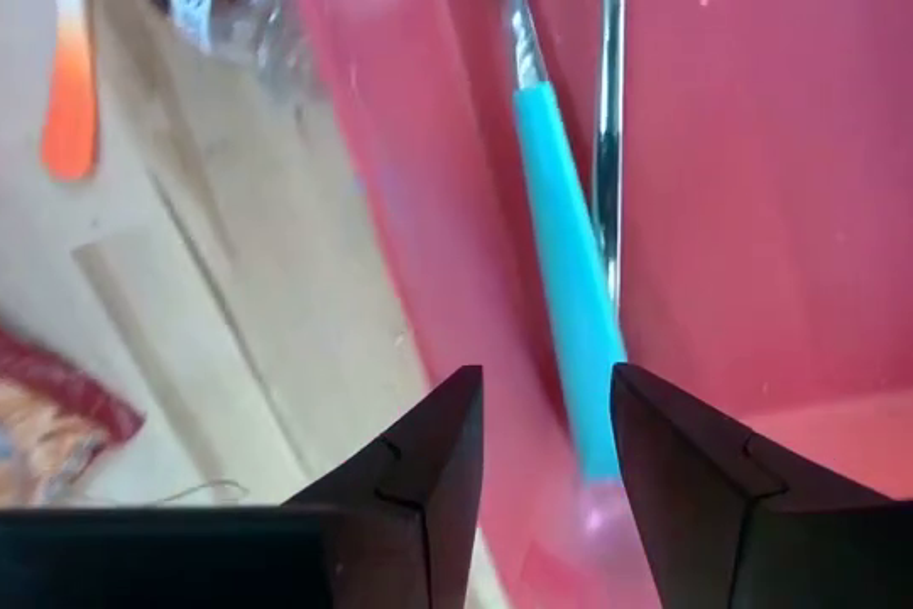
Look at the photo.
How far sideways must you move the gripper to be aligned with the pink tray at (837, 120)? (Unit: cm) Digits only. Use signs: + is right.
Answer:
+7.4
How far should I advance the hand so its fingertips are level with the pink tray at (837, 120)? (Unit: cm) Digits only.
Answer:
5.1
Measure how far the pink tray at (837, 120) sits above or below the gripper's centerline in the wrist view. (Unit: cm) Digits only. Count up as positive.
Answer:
+5.0
